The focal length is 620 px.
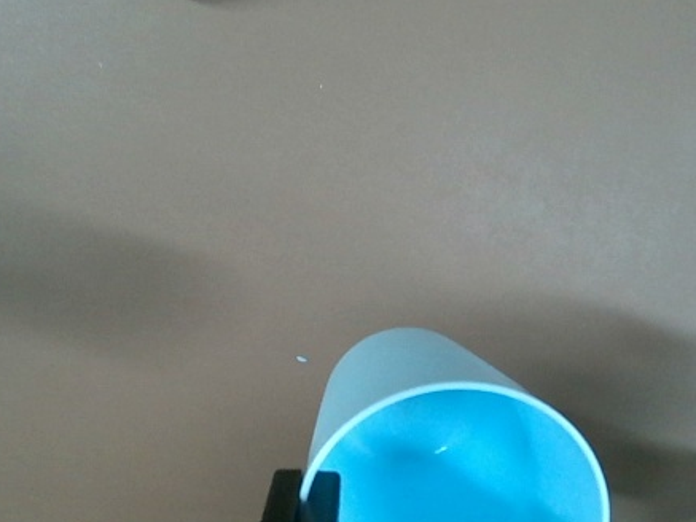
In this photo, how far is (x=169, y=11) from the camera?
407 mm

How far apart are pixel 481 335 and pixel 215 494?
0.780ft

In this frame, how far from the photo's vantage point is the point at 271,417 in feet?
1.504

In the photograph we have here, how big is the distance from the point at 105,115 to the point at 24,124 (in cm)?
5.2

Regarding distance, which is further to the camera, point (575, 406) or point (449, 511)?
point (575, 406)

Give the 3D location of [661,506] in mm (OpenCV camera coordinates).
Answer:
(273, 214, 522)

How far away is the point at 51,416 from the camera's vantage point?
1.425 ft

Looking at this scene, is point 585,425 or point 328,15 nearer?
point 328,15

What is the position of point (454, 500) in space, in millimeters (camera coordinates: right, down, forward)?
(36, 82, 206)

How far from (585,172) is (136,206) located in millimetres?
326

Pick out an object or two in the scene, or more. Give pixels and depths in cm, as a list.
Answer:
- cup (459, 483): 21.3 cm

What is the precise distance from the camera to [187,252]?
0.432m

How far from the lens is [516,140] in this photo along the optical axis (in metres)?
0.455

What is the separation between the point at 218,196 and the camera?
429mm

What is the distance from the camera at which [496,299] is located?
0.471 m

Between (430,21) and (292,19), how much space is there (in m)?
0.095

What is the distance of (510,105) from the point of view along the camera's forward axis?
0.450m

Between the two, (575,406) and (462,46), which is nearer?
(462,46)
